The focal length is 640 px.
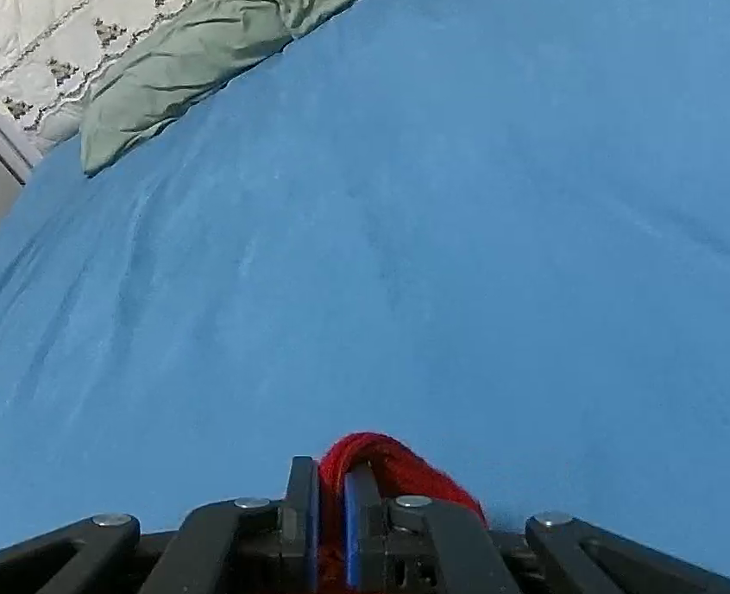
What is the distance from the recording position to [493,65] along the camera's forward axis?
1.570 feet

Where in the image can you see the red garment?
(407, 470)

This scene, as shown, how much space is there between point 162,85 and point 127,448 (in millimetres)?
727

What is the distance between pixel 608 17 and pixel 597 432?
1.193ft

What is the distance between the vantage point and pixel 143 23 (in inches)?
45.89

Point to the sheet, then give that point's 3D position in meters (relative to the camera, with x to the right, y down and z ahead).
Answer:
(490, 219), at (0.065, -0.040, 0.328)

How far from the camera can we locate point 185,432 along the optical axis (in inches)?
12.87

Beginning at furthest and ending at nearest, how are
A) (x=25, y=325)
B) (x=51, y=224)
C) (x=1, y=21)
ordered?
(x=1, y=21) > (x=51, y=224) > (x=25, y=325)

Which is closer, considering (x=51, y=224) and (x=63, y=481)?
(x=63, y=481)

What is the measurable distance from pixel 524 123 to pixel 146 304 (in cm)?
30.9

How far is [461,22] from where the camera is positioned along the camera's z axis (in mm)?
594

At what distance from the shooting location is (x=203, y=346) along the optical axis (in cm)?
38.5

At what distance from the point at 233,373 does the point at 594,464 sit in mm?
212

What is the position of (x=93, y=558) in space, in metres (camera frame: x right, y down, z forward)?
(-0.036, 0.035, 0.075)

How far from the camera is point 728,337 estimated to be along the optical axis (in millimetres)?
200

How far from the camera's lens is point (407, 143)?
0.447 metres

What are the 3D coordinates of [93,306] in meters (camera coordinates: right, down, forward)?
(-0.244, 0.006, 0.541)

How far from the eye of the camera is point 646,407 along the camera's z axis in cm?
20.1
